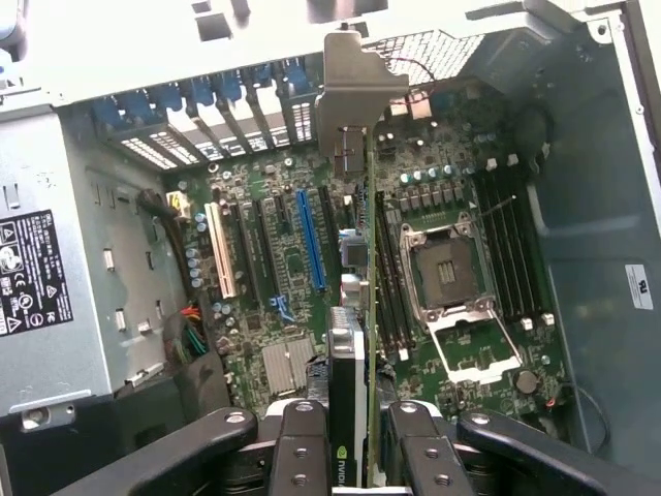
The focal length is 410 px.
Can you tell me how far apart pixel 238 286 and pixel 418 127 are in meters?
0.223

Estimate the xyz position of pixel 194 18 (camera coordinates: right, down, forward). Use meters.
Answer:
(-0.120, -0.208, 0.357)

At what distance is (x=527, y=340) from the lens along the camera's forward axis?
0.375 metres

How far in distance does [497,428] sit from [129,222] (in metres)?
0.276

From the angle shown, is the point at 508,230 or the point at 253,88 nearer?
the point at 253,88

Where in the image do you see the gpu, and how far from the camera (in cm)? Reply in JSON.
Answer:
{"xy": [350, 362], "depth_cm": 12.3}

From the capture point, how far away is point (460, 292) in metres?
0.373

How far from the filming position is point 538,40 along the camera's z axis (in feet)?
0.842

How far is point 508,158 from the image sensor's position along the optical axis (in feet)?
1.200

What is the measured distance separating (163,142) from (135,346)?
0.147 metres

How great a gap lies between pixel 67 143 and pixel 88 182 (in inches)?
0.99

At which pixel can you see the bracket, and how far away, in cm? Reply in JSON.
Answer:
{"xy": [351, 84], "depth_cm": 11.9}

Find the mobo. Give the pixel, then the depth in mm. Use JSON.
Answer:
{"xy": [280, 269], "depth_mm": 373}

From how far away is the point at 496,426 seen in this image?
0.096 m

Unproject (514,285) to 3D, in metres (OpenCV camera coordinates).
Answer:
(0.171, 0.030, 0.373)

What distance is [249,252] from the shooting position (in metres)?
0.369

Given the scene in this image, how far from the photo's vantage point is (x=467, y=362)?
1.225 ft

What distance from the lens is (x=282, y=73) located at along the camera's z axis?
26.4cm

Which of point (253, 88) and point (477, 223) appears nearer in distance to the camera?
point (253, 88)
